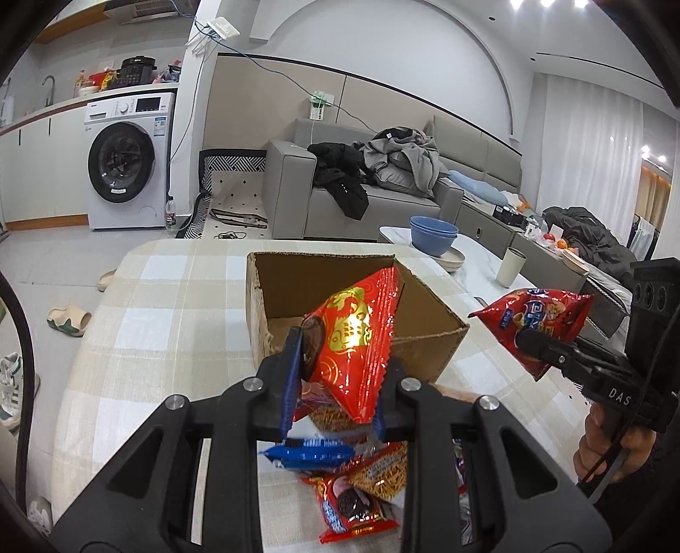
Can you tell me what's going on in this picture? A gripper holds a shiny red snack packet by an open box on a checked tablecloth, while a hand-held gripper on the right holds another red packet, with a sofa and a washing machine in the background.
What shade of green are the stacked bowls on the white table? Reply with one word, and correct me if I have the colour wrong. Blue
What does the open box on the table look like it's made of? It looks like it's made of brown cardboard.
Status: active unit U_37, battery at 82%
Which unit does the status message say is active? Unit U_37
Camera distance of the spot at [420, 396]? About 0.07 metres.
If I'm looking through this camera, how far away is the spot at [326, 70]? About 1.84 metres.
Estimate the camera's range to the cup at [511, 266]. About 1.01 metres.
